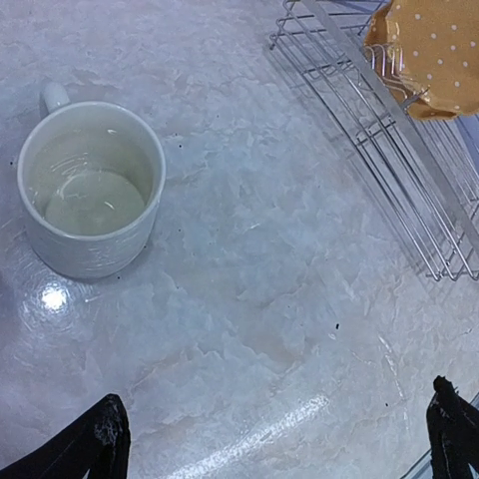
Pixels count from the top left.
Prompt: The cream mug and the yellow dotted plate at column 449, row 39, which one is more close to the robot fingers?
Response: The cream mug

